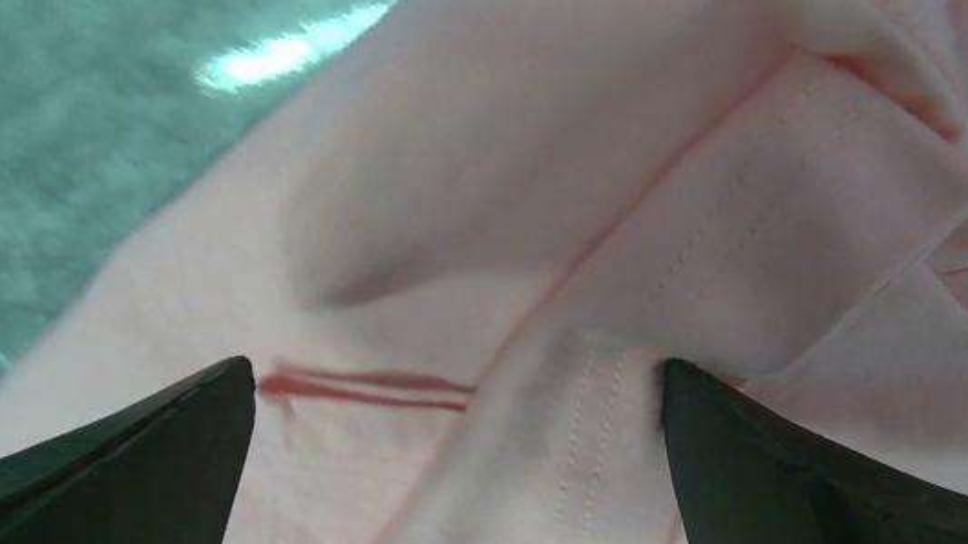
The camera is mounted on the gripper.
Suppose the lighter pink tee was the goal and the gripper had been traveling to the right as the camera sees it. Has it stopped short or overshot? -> Stopped short
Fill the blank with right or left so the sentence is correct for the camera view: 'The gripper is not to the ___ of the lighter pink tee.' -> Right
